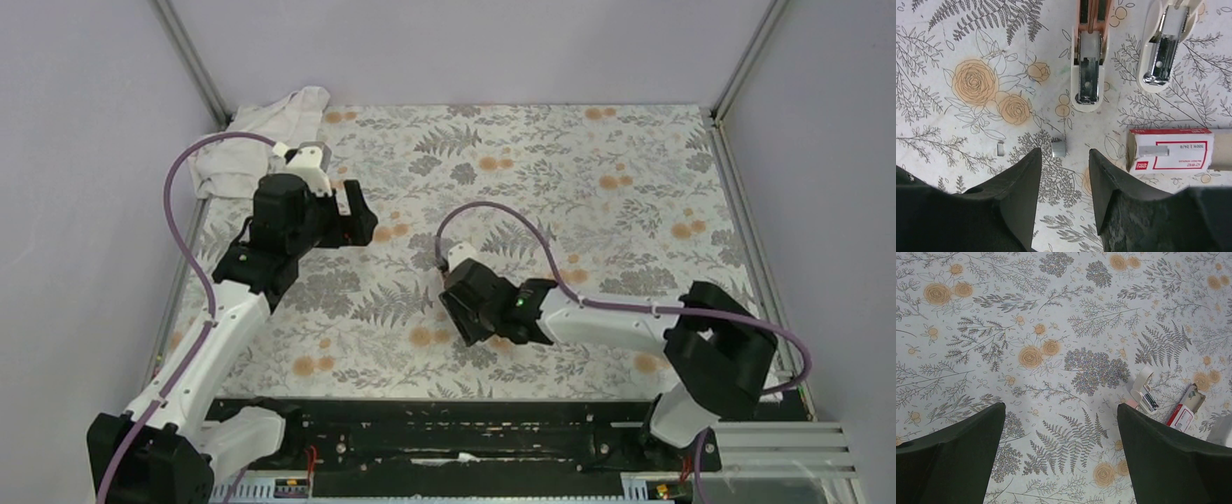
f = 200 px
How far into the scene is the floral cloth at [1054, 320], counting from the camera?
about 0.375 m
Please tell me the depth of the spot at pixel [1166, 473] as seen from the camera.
about 0.078 m
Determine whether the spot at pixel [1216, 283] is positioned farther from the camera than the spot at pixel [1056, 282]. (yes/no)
yes
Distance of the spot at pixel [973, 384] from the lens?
about 0.321 m
